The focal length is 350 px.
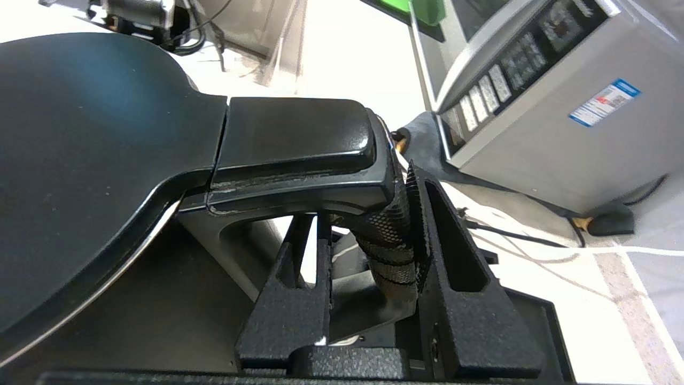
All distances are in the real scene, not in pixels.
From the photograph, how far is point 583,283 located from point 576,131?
293 millimetres

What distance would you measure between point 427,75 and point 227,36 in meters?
1.066

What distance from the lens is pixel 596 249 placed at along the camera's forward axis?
2.102 feet

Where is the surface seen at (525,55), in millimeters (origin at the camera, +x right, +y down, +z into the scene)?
(224, -171, 419)

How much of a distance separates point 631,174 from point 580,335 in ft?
0.866

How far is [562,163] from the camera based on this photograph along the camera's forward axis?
0.518 meters

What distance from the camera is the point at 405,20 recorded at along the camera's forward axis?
0.828 meters

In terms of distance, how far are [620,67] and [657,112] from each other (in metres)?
0.114

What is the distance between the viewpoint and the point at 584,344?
50.9 cm

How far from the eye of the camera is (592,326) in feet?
1.765

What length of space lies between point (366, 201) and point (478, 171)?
0.506 meters

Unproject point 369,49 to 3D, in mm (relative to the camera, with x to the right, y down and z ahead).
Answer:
(55, -302, 714)

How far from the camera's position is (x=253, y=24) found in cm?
136.6

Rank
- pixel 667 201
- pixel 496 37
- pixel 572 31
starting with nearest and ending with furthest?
pixel 572 31, pixel 496 37, pixel 667 201

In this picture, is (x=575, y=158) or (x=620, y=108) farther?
(x=575, y=158)

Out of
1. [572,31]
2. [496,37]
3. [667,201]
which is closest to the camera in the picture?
[572,31]

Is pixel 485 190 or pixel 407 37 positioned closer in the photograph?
pixel 485 190

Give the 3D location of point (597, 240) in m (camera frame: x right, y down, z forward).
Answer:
(0.487, 0.087, 0.650)

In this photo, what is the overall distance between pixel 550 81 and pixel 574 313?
373 millimetres

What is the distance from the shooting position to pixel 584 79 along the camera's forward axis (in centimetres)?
37.8

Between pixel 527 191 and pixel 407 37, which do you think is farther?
pixel 407 37

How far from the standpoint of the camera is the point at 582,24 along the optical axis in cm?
35.5

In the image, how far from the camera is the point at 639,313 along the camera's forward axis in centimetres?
56.3
